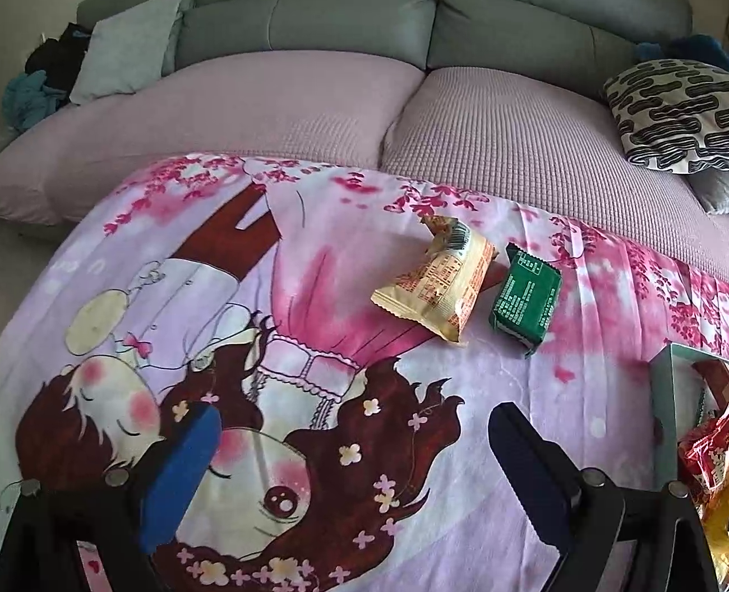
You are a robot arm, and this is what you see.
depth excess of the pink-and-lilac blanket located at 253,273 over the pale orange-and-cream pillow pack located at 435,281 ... 1.4 inches.
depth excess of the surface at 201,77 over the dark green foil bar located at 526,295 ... 15.5 inches.
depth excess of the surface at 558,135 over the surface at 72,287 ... 6.7 inches.
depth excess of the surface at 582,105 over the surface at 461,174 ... 6.2 inches.
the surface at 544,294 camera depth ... 8.7 inches.
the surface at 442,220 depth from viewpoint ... 9.8 inches.
